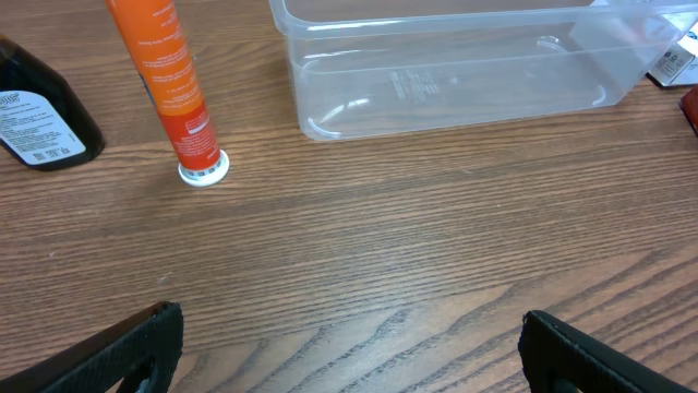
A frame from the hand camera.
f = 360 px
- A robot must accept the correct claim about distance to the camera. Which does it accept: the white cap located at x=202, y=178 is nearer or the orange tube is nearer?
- The orange tube is nearer
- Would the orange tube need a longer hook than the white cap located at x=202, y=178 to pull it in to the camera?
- No
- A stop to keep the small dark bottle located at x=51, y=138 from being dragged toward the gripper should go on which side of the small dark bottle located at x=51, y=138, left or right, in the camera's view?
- Right
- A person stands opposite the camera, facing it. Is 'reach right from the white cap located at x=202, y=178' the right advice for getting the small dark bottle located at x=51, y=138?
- Yes
